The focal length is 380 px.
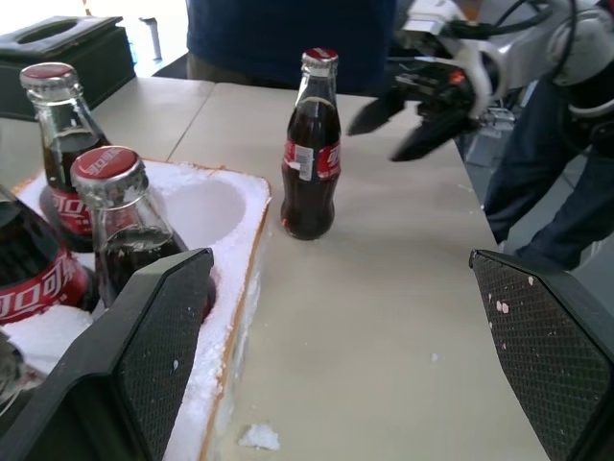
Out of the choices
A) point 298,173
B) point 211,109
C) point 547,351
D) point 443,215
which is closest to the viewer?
point 547,351

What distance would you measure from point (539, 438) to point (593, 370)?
22 mm

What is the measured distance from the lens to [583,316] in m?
0.07

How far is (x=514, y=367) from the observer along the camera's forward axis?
0.08m

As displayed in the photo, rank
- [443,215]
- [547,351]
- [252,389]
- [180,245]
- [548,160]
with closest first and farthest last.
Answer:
[547,351] → [180,245] → [252,389] → [443,215] → [548,160]

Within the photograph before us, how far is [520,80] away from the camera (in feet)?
1.08

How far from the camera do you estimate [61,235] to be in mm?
261

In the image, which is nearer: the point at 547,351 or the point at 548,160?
the point at 547,351

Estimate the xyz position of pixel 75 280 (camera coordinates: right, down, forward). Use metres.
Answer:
(-0.134, 0.028, 0.218)

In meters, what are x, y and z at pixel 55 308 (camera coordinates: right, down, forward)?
(-0.134, 0.040, 0.200)

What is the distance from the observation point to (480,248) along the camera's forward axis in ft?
1.31

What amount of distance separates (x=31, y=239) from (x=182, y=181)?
120mm

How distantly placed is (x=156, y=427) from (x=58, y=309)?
16.9 centimetres

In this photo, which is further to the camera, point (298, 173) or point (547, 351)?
point (298, 173)

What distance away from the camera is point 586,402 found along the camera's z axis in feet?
0.20

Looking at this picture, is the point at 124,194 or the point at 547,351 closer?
the point at 547,351

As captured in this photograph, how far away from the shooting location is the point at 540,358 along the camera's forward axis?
0.241 ft

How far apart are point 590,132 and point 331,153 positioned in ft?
0.92

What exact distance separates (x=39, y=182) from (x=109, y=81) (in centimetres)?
42.0

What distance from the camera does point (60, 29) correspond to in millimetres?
580

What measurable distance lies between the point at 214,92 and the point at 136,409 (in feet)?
2.23

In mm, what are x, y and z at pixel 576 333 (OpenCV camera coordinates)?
(46, 17, 64)

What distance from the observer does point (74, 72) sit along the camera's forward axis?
225 mm
